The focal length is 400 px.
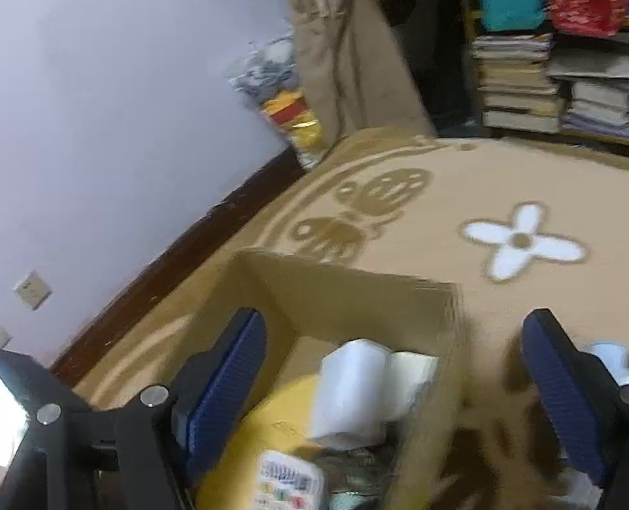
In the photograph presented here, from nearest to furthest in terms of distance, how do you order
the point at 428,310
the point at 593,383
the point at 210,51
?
1. the point at 593,383
2. the point at 428,310
3. the point at 210,51

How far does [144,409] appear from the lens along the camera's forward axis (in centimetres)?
8.0

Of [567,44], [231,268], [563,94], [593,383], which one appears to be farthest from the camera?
[563,94]

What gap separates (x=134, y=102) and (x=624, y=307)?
1.13 metres

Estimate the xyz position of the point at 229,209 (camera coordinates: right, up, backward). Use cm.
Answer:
(-27.8, 14.2, -128.4)

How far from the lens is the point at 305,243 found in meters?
0.44

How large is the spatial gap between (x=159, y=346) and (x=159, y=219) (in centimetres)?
83.3

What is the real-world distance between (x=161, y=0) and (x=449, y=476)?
118.4 centimetres

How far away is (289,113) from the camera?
1.10 meters

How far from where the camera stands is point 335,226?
445 millimetres

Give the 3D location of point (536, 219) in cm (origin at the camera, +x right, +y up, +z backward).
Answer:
(20.0, 3.0, -32.6)

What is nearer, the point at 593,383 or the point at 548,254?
the point at 593,383

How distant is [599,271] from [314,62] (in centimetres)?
92.8

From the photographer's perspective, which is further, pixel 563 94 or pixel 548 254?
pixel 563 94

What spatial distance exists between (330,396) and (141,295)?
1.09 metres

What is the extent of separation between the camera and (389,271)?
0.35 metres

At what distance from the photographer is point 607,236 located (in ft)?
0.92

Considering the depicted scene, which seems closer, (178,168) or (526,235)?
(526,235)

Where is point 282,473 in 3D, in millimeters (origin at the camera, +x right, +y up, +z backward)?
(-23, -124, -206)

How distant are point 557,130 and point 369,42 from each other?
0.55 m

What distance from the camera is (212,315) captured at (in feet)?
0.81

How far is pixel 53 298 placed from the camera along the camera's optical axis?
1002mm

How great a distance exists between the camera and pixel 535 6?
67.1 centimetres
